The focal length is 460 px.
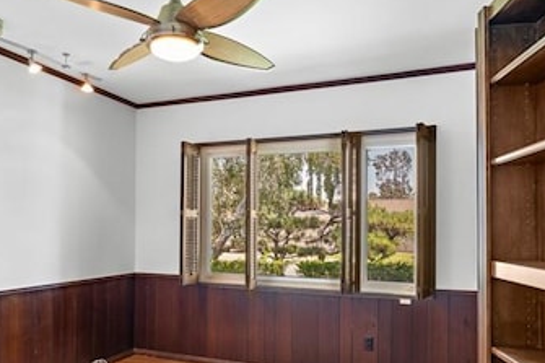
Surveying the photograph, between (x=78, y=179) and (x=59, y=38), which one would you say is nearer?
(x=59, y=38)

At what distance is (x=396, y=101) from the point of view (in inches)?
155

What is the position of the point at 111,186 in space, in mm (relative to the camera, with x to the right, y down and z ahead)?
(-1591, 58, 4429)

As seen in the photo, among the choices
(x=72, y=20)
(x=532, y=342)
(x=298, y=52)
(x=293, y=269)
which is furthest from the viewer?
(x=293, y=269)

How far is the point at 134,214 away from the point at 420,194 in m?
2.87

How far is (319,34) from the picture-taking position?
10.4 ft

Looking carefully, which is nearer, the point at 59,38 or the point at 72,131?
the point at 59,38

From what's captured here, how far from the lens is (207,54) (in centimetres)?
252

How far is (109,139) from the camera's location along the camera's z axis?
14.5 feet

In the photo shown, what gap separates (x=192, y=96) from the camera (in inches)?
180

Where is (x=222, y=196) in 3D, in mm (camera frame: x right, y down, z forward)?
(-509, 158, 4522)

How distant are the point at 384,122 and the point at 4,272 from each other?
323 centimetres

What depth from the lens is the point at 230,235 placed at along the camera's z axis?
4.44 m

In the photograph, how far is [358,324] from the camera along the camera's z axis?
3820 millimetres

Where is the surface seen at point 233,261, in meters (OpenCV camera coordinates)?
(-0.39, 0.79, 4.41)

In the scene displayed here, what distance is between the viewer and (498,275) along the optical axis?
1.84m

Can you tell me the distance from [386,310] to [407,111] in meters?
1.65

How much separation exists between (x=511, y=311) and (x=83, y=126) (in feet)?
11.9

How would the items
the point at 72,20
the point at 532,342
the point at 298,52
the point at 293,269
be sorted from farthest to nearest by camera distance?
1. the point at 293,269
2. the point at 298,52
3. the point at 72,20
4. the point at 532,342

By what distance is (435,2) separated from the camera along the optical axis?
2.76 meters

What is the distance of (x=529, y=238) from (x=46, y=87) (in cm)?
356

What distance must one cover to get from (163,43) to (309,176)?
2269mm
